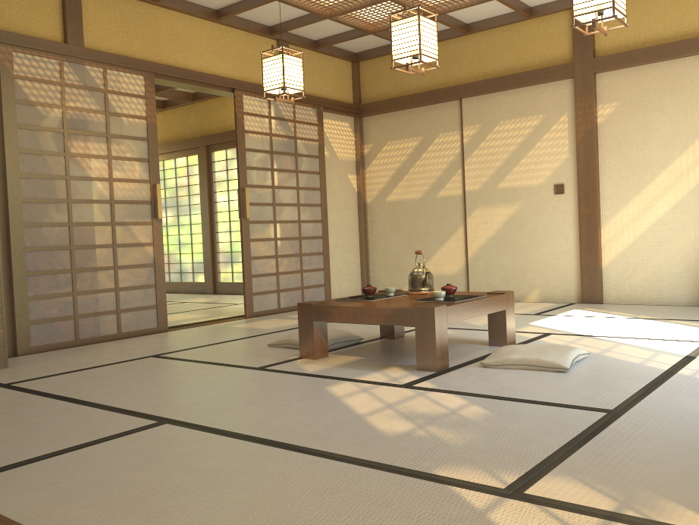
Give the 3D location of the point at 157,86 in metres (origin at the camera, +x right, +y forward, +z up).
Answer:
(-2.69, 9.41, 2.47)

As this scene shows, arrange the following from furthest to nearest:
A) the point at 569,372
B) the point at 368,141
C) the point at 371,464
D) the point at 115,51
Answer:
1. the point at 368,141
2. the point at 115,51
3. the point at 569,372
4. the point at 371,464

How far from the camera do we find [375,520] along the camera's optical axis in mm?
1759

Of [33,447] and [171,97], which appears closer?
[33,447]

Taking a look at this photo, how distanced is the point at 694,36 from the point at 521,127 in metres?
1.74

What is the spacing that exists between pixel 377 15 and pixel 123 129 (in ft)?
9.40

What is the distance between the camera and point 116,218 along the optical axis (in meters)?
5.54

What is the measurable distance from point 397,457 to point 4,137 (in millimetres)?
4010

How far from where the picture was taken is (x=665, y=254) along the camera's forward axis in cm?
620

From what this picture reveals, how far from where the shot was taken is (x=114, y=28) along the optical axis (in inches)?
223

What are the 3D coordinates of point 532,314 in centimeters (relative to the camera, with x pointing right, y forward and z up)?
(161, 592, -46)

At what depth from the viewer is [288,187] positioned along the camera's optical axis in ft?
23.5

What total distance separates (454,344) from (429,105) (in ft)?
13.0

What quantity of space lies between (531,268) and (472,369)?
11.9 ft

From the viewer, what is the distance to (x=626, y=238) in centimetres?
640

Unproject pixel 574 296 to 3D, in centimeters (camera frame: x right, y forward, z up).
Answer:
(226, 675, -34)

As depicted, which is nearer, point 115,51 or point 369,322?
point 369,322

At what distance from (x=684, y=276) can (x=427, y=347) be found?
361 cm

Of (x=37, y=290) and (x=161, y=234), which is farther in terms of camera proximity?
(x=161, y=234)

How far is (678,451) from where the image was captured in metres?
2.19

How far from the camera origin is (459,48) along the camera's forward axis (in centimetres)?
738

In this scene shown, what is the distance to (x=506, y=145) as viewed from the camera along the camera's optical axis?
7.11 meters

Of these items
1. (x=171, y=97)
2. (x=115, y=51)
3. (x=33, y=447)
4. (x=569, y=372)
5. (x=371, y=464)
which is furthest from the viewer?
(x=171, y=97)
